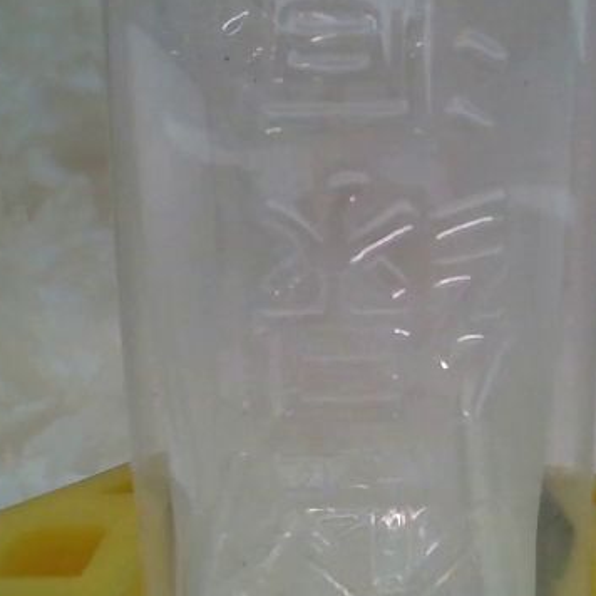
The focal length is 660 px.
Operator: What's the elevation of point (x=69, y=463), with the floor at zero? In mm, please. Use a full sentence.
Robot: Relative to the floor, the height of point (x=69, y=463) is 0 mm.
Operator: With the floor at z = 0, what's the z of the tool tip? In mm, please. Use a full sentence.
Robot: To bring its tips level with the floor, the hand must descend 233 mm.
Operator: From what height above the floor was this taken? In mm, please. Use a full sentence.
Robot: The camera is 330 mm above the floor.
